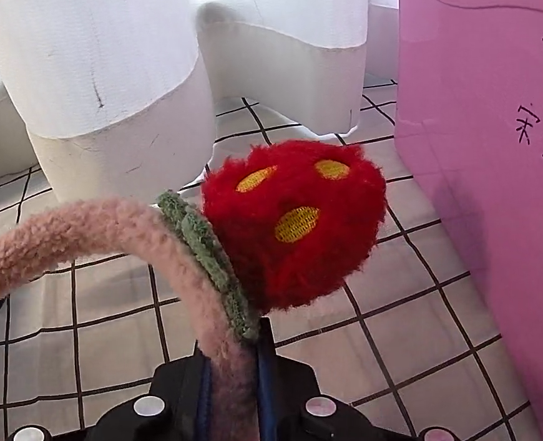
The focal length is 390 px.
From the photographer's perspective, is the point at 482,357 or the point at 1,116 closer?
the point at 482,357

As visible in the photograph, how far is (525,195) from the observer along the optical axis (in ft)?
0.408

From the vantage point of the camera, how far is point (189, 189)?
0.240m

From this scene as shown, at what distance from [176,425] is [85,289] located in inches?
5.92

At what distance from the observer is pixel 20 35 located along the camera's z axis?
13.1 cm

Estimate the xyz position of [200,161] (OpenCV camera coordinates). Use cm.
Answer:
(-4.4, -3.7, 23.7)

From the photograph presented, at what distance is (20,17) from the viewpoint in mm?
124

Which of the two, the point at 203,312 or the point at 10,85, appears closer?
the point at 203,312

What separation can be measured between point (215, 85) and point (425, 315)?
8.86 inches

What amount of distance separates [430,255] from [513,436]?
0.109m

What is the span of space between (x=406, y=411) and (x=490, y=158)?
115 mm

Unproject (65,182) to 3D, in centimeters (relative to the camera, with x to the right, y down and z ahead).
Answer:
(-12.3, -2.5, 20.7)

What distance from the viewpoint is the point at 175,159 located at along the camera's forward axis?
220mm

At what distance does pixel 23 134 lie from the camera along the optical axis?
0.253 metres

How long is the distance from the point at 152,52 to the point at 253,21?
105mm

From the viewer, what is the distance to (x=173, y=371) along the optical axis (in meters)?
0.088

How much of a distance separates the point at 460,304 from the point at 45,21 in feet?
0.787

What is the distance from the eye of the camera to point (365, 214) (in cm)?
10.3

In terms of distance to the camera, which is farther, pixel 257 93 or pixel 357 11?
pixel 257 93

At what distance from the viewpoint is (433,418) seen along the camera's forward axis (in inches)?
5.72

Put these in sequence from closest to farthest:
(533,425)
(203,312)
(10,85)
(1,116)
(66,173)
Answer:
(203,312), (533,425), (10,85), (66,173), (1,116)

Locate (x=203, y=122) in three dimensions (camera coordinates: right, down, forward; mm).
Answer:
(-41, -60, 228)

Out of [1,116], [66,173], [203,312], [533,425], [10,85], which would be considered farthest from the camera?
[1,116]
